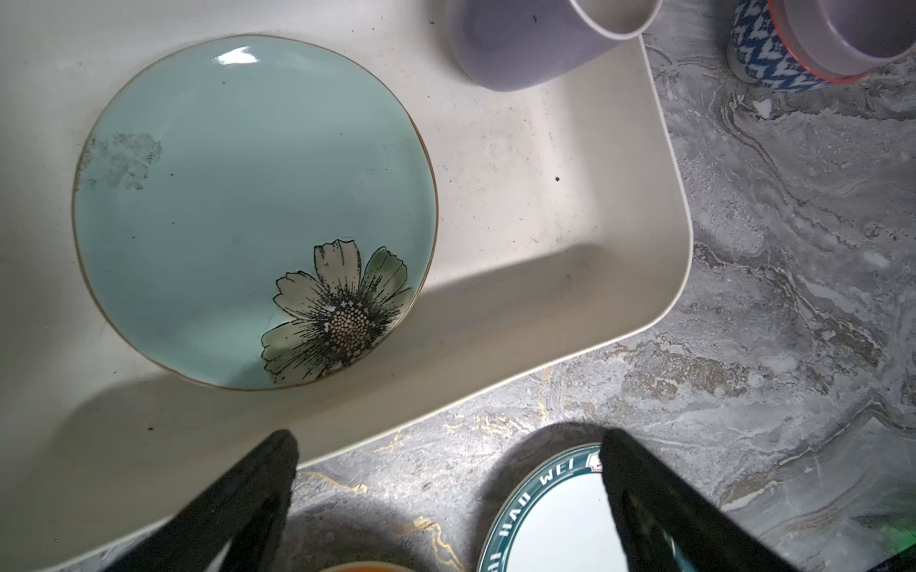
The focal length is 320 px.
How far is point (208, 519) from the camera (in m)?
0.06
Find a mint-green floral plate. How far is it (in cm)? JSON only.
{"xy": [255, 211], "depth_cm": 19.5}
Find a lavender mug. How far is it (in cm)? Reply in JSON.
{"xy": [520, 42], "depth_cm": 16.2}
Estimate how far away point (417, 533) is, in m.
0.21
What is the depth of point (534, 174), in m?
0.24
